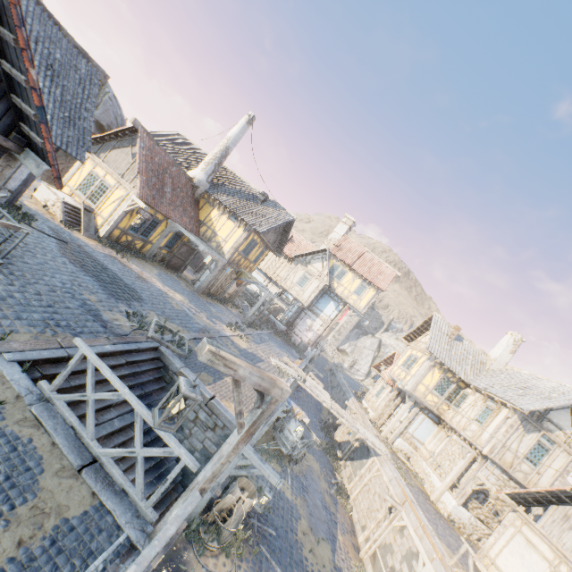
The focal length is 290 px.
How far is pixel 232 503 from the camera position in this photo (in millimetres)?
9516

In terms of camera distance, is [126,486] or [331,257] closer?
[126,486]

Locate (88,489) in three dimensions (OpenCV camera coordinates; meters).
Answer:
(-2.89, 2.96, 4.17)

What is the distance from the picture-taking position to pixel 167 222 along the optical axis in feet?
57.2

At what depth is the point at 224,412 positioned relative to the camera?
8719 mm

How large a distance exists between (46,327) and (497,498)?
2199 cm

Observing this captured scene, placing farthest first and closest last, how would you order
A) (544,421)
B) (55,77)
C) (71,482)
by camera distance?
(544,421) > (55,77) > (71,482)

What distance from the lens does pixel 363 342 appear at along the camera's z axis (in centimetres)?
6400

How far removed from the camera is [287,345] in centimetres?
2711

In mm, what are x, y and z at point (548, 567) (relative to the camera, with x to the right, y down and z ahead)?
(9817, 10519, 10703)

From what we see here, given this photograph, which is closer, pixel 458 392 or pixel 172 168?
pixel 172 168

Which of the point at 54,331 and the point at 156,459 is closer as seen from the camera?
the point at 54,331

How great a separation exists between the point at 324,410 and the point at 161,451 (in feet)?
88.6

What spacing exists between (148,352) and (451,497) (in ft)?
58.8

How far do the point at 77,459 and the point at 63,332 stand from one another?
3.44 metres

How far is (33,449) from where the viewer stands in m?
4.11

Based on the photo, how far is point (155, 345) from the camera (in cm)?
915

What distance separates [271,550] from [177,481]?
4.61m

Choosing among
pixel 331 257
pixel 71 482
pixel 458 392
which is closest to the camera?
pixel 71 482

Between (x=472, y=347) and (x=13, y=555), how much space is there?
2562 centimetres

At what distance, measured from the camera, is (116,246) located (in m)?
14.9

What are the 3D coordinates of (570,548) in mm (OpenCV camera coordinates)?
(10427, 9609, 10477)

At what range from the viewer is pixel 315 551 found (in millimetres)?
11398
